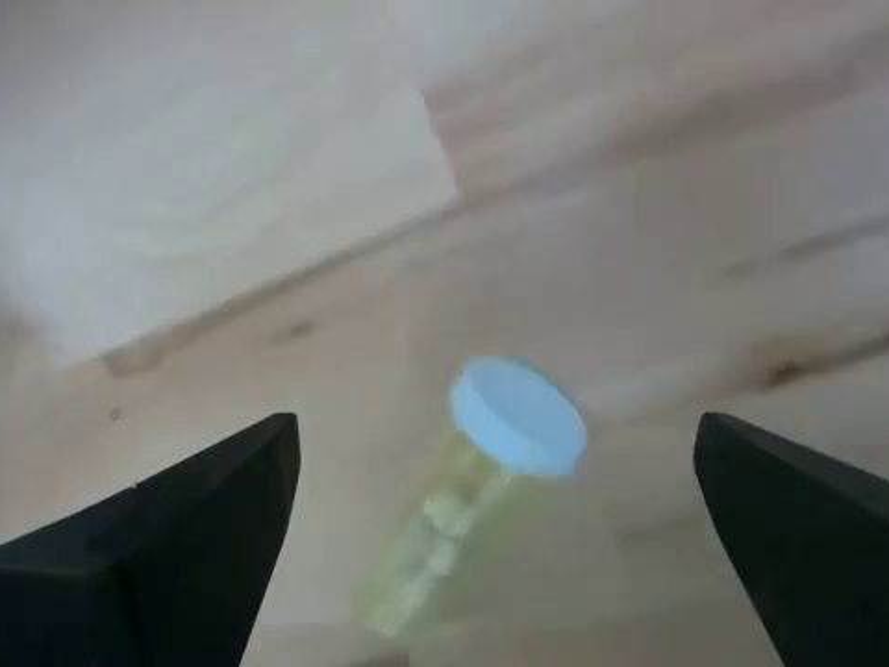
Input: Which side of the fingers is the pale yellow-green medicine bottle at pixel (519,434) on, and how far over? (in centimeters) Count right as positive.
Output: 0.6
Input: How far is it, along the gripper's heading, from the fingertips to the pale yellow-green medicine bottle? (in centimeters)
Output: 1.9
